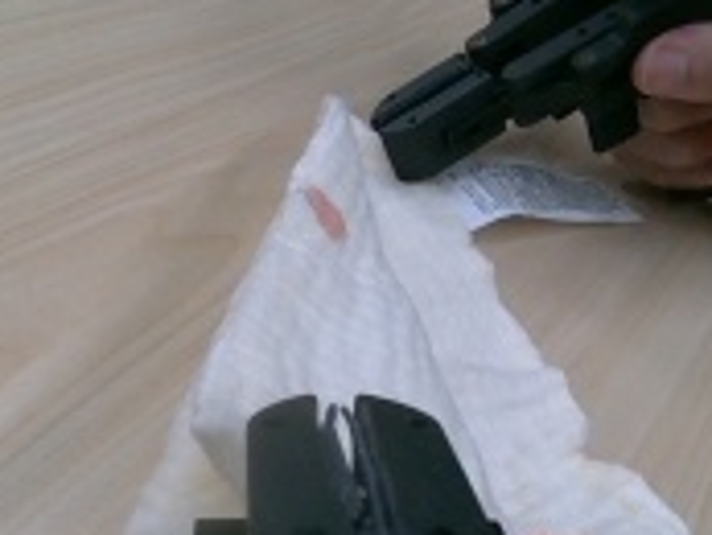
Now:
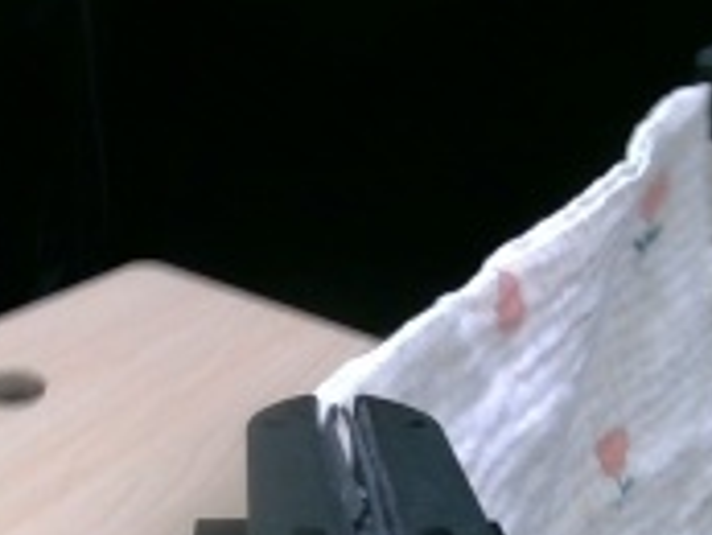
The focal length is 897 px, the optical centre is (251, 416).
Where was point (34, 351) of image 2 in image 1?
out of view
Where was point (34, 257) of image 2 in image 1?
out of view
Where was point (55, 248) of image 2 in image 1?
out of view
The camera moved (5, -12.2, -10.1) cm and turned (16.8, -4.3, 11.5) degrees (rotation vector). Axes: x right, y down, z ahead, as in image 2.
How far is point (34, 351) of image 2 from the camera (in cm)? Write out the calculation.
Match in image 1: out of view, so can't triangulate
Depth ≈ 66.7 cm
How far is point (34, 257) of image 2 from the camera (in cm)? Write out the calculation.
Match in image 1: out of view, so can't triangulate
Depth ≈ 161.1 cm
